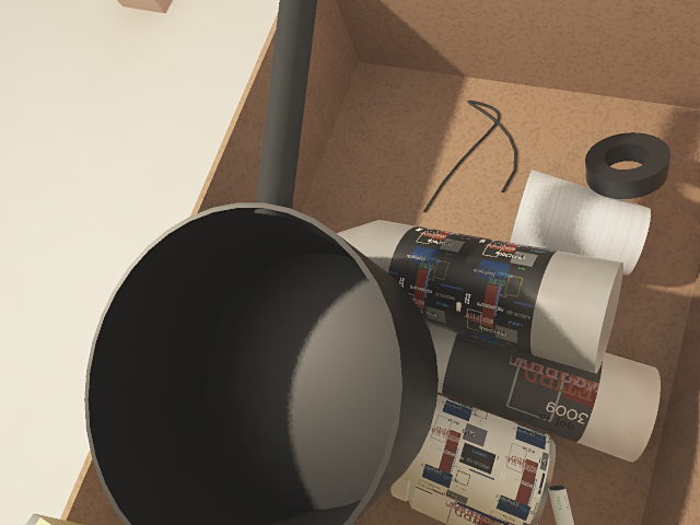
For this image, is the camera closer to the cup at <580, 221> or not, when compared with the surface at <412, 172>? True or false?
true
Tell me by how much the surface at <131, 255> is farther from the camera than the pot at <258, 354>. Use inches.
55.2 inches
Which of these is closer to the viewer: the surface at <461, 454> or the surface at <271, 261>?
the surface at <461, 454>
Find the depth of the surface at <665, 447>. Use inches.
15.5 inches
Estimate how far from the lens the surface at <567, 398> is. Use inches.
14.5 inches
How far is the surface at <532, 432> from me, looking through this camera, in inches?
13.5 inches
